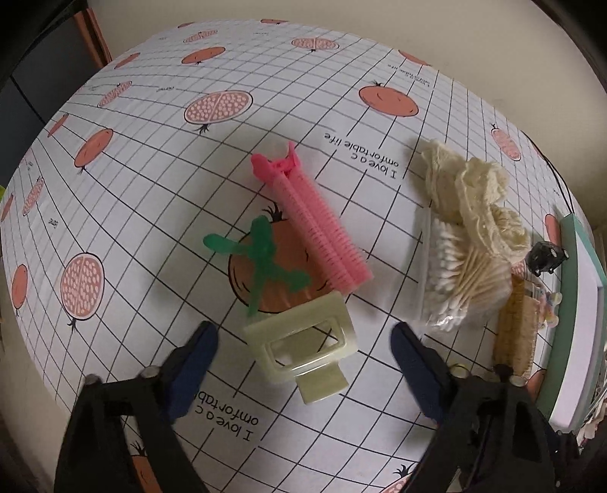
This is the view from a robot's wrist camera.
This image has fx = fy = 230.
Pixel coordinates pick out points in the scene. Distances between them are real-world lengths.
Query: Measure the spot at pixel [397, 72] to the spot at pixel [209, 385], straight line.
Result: 39.9 cm
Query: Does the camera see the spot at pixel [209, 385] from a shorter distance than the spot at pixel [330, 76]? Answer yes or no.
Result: yes
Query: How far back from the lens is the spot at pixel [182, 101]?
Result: 18.9 cm
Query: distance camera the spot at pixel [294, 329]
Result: 10.5 cm
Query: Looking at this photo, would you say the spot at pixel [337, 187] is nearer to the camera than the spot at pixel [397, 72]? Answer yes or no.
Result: yes
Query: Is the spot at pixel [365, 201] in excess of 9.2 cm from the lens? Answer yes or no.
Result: yes
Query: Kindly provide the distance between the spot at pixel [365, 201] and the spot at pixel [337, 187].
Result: 2.3 cm
